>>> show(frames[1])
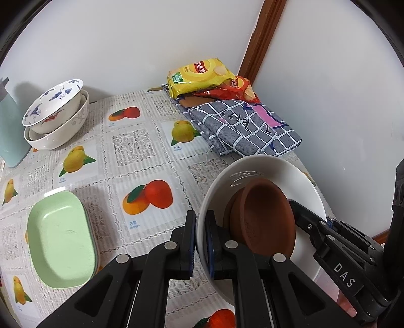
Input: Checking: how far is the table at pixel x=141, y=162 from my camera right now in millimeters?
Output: 274
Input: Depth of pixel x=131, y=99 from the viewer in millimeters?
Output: 375
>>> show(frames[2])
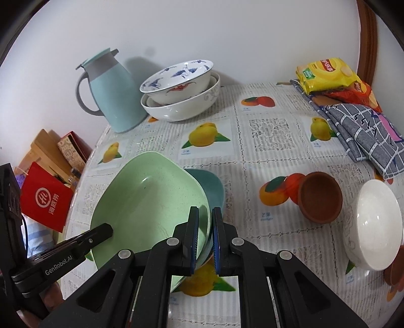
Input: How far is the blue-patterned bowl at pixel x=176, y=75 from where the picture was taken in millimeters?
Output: 367
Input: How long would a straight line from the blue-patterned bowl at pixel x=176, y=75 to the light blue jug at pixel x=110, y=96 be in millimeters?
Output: 186
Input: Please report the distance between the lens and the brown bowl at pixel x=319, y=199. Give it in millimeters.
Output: 164
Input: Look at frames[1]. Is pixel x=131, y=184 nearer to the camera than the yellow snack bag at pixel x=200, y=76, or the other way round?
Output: pixel x=131, y=184
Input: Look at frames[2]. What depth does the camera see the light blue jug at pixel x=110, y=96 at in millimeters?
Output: 299
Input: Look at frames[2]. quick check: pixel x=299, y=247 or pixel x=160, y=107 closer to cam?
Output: pixel x=299, y=247
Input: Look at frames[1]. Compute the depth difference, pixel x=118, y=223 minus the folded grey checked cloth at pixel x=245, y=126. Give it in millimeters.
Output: -141
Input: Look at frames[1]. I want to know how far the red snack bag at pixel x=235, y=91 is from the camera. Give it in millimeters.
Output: 398
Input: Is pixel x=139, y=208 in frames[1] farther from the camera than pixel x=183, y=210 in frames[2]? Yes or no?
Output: Yes.
